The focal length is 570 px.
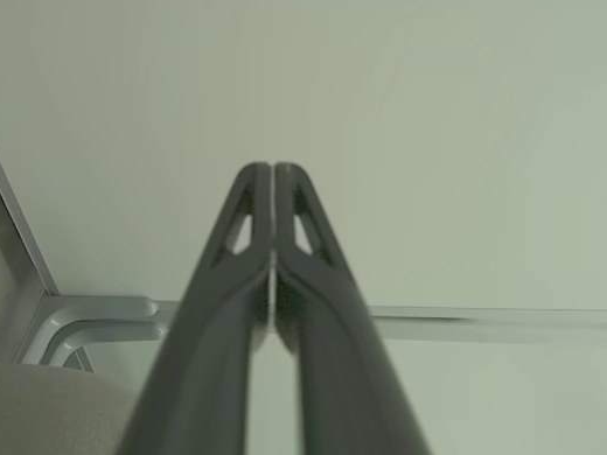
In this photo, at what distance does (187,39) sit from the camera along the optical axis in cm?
57.4

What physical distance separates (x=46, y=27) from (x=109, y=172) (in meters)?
0.201

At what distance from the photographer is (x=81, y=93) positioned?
624mm

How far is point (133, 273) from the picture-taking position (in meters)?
0.841

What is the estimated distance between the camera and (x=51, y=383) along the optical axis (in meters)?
0.670

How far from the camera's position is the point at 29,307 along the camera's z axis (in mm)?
950

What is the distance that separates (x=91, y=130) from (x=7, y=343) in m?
0.433

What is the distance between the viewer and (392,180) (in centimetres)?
70.4

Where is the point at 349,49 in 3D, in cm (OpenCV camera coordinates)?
(4.9, -18.5, 57.9)

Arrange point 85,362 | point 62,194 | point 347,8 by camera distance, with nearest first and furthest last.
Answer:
point 347,8
point 62,194
point 85,362

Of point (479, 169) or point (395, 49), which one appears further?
point (479, 169)

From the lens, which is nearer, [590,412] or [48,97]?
[48,97]

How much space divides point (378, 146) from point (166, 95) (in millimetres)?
252

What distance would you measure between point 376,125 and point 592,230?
1.036 feet

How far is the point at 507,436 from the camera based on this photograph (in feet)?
3.596

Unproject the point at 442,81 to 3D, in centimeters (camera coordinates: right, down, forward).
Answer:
(14.9, -15.6, 60.2)

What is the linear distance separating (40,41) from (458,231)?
0.556 metres

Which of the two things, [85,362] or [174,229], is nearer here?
[174,229]

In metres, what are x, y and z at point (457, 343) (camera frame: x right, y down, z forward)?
(0.234, 0.174, 0.925)

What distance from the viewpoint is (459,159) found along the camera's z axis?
67.6cm

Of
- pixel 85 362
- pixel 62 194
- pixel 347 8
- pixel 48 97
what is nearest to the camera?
pixel 347 8

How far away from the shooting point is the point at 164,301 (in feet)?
2.892

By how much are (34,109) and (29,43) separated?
0.087 m
